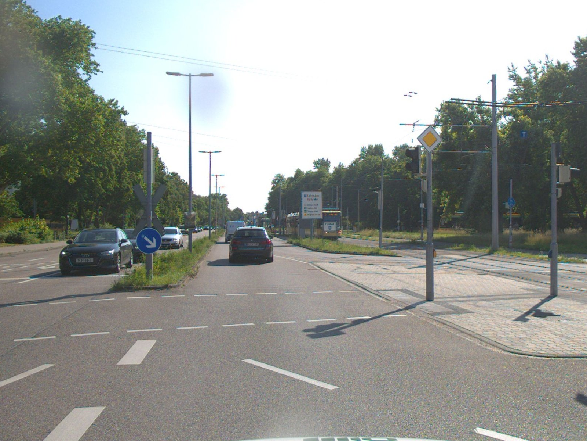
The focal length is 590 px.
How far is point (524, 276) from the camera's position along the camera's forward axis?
1918 centimetres

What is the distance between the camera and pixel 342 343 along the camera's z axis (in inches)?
296

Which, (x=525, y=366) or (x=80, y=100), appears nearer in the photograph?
(x=525, y=366)

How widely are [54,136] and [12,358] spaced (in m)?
46.7

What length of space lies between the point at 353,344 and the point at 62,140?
153 feet

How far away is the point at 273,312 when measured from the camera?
1027 centimetres

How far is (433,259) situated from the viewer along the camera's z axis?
2871 cm

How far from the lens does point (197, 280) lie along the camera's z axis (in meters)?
16.5

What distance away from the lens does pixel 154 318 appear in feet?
31.6

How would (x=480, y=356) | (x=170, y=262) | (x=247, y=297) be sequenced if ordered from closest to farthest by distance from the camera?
(x=480, y=356) < (x=247, y=297) < (x=170, y=262)

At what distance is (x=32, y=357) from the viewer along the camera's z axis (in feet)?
22.4

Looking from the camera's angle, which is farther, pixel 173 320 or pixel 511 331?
pixel 173 320

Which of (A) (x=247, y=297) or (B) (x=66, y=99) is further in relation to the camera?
(B) (x=66, y=99)

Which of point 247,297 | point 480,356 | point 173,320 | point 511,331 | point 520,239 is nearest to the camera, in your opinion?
point 480,356

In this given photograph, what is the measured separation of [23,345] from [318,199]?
46.7m

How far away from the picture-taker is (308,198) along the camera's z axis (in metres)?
53.9

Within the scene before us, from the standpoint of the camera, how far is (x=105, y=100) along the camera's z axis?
53.5 m

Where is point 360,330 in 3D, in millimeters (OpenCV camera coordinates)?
(967, 1515, 8581)

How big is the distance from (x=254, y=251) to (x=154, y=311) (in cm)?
1350

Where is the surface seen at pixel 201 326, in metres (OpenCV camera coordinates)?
(-1.35, 1.49, 8.86)

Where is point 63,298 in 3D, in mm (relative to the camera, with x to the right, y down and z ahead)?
(-4758, 1537, 12510)

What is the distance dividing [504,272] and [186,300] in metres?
13.1

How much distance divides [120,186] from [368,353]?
253 ft
